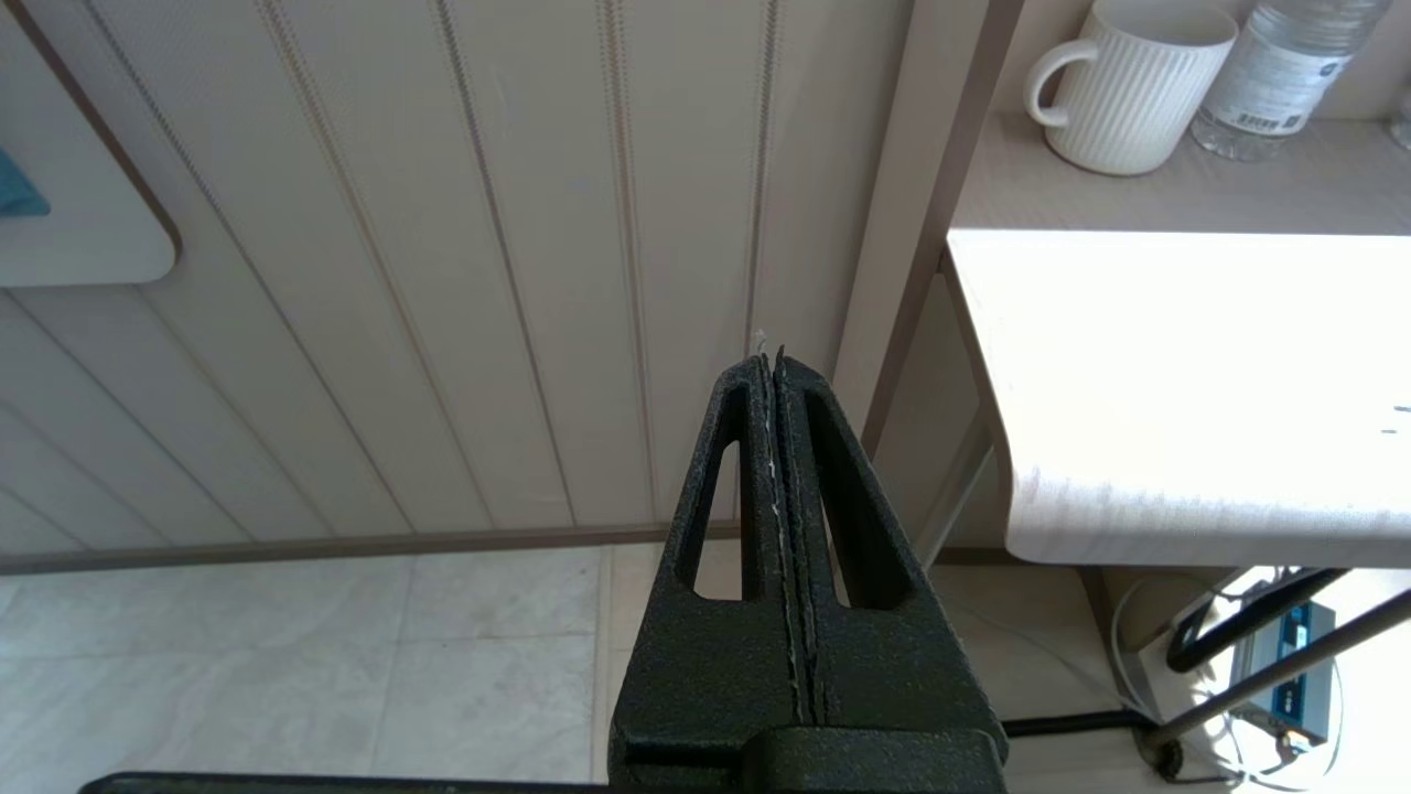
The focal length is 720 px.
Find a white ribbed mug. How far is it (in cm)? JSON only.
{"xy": [1149, 53], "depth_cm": 45.7}
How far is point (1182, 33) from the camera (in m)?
0.500
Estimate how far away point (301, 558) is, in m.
1.191
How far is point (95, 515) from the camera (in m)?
1.120
